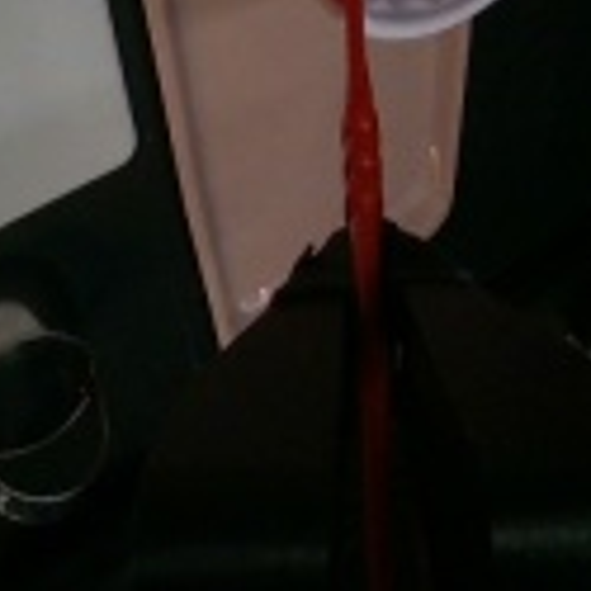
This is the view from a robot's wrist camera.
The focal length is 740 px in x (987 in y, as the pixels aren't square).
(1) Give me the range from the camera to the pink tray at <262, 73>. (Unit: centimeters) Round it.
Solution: 32 centimeters
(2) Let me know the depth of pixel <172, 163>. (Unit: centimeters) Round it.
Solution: 33 centimeters
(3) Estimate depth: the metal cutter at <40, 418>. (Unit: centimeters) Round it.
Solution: 35 centimeters
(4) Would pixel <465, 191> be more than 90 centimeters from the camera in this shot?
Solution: no
